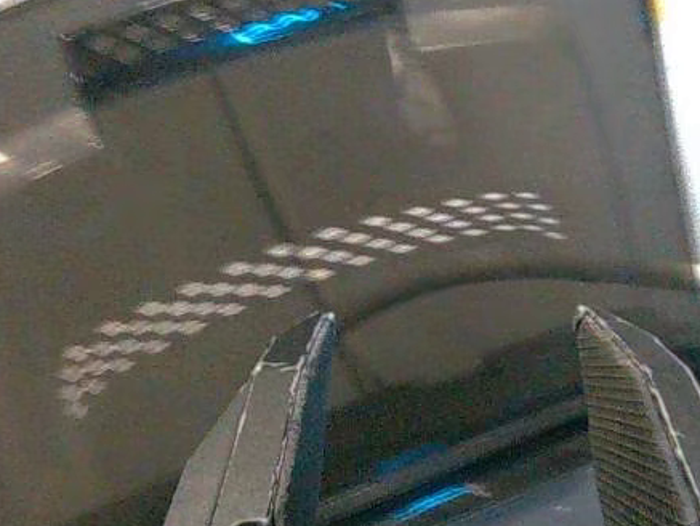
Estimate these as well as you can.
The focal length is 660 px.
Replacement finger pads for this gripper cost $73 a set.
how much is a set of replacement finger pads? $73 a set
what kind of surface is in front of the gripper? dark, glossy, reflective surface
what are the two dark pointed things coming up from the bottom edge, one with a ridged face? They're the gripper's two fingers.
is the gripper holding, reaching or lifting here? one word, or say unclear Unclear
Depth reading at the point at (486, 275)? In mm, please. 346 millimeters
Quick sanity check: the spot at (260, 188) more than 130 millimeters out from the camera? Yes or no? Yes
